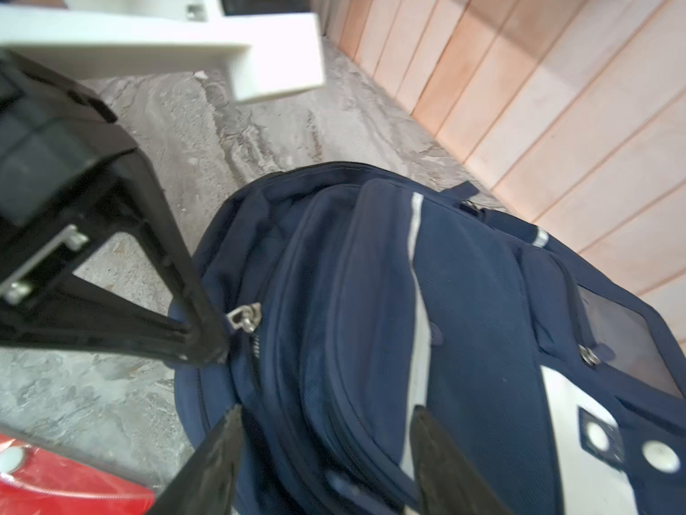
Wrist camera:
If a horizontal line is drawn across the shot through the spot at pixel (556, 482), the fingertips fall above it.
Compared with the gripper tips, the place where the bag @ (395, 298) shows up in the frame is higher.
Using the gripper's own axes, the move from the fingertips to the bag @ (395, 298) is 1.8 inches to the right, 0.9 inches down and 3.7 inches forward.
